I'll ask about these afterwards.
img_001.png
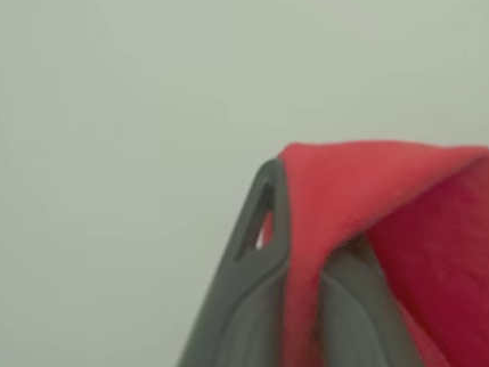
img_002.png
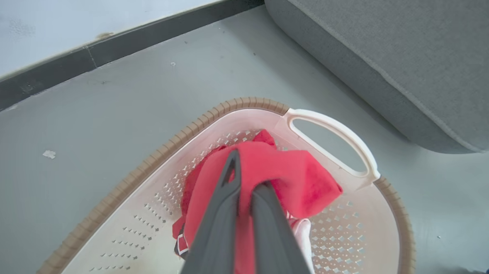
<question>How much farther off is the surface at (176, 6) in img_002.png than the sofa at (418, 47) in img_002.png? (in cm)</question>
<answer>Something like 10.2 cm.</answer>
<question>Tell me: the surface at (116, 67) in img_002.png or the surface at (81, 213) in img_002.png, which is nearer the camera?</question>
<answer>The surface at (81, 213) in img_002.png is closer to the camera.</answer>
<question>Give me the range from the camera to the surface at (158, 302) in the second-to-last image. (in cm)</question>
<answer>Roughly 55.1 cm from the viewpoint.</answer>
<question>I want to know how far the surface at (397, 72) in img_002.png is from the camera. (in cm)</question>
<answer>Estimated at 31.5 cm.</answer>
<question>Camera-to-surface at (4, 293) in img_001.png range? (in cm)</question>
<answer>Approximately 47.7 cm.</answer>
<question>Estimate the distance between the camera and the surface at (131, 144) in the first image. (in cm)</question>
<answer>Maybe 53.1 cm.</answer>
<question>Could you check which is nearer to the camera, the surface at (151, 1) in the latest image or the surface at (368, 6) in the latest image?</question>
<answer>the surface at (368, 6) in the latest image</answer>
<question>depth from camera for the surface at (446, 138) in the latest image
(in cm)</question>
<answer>It's about 32.5 cm away.</answer>
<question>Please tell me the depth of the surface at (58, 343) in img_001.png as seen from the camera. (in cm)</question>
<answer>That's 50.2 cm.</answer>
